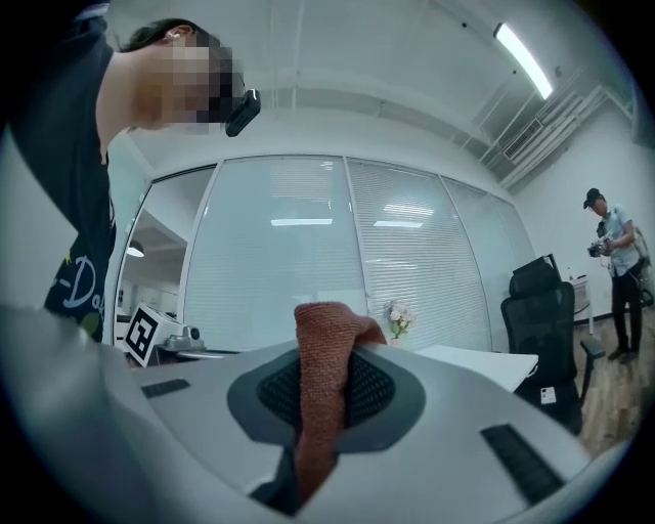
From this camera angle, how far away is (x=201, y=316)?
70.1 centimetres

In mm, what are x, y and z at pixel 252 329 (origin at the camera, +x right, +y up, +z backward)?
(-418, -363, -735)

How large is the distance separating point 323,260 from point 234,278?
21.06 inches

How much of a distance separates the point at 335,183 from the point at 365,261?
26.03 inches

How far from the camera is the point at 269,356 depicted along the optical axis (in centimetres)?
7.3

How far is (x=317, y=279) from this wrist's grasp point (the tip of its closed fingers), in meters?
0.768

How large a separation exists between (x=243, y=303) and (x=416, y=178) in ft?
5.851

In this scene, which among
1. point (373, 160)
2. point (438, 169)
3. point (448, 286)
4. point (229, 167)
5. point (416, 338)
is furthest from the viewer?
point (438, 169)

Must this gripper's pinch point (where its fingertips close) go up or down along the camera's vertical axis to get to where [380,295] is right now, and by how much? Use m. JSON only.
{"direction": "down", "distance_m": 0.148}

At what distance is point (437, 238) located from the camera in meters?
1.091

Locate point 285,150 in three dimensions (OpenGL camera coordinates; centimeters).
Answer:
(-41.0, 99.7, -119.0)

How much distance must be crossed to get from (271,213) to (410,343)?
1.207 m

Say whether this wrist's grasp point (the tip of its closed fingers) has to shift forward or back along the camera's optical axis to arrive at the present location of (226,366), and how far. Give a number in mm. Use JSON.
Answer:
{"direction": "back", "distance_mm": 48}

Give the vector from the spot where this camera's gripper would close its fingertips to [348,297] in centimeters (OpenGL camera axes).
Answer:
(10.9, -15.2, -74.9)

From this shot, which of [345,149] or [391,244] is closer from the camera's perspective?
[391,244]

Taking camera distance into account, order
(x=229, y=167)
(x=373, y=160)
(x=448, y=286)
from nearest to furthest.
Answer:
(x=448, y=286)
(x=229, y=167)
(x=373, y=160)

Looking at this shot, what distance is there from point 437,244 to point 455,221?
44.3 centimetres

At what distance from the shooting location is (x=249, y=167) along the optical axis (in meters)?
1.094

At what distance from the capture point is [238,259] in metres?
0.844

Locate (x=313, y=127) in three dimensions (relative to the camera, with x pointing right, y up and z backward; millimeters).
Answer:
(-186, 1482, -1386)

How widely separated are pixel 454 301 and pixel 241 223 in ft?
5.240

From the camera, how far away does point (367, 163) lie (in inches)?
50.42

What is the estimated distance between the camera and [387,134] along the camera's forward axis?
154.0 cm

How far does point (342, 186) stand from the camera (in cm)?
112.2

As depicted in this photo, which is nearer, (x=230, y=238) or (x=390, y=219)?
(x=230, y=238)

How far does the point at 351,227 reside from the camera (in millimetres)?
1004
